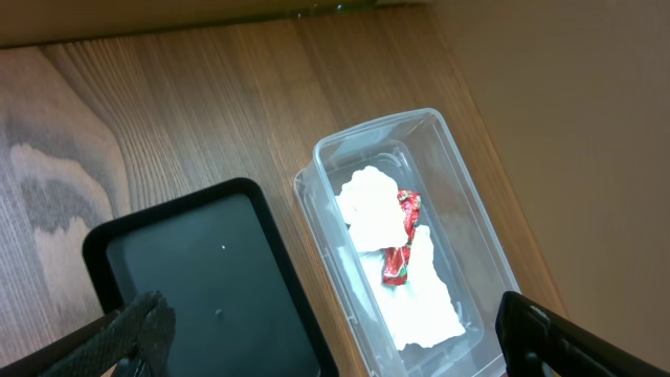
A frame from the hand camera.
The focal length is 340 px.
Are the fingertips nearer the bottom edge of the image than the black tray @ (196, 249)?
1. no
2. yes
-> 2.
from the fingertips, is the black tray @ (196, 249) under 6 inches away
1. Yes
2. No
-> 2.
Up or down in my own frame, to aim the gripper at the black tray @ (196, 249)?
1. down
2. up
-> 1.
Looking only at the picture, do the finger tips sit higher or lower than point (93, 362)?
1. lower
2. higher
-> 2.
